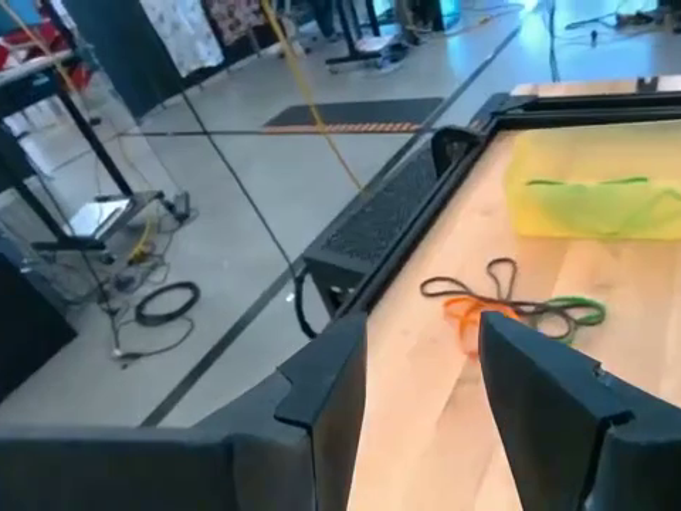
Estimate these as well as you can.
The surface at x=419, y=469 is at a depth of 1.0 ft.
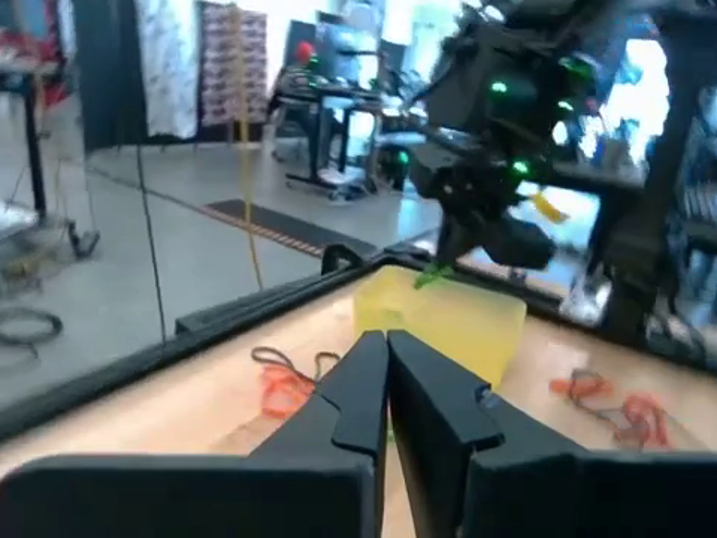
The surface at x=356, y=239 is at a depth of 11.6 ft.
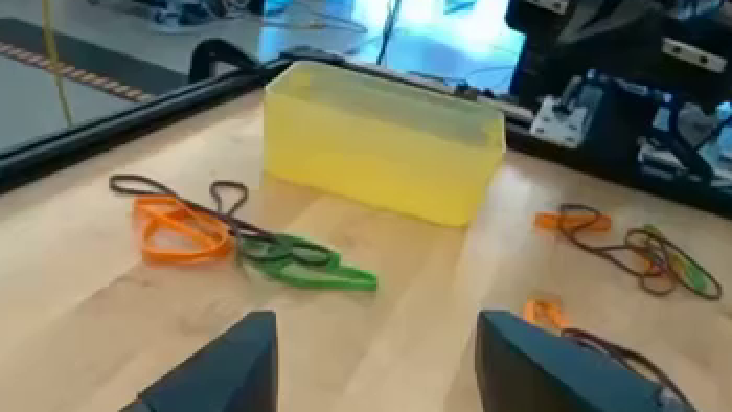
The surface at x=90, y=11 is at a depth of 13.5 ft.
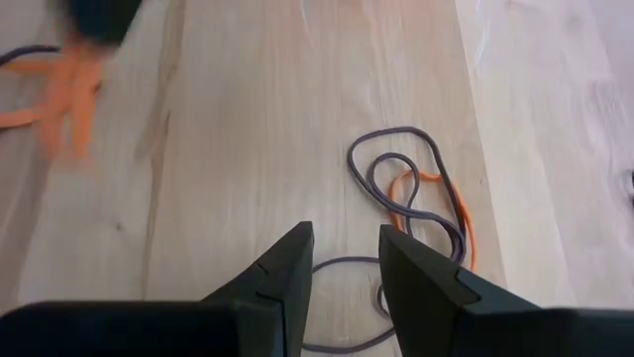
The surface at x=569, y=45 is at a depth of 0.8 ft.
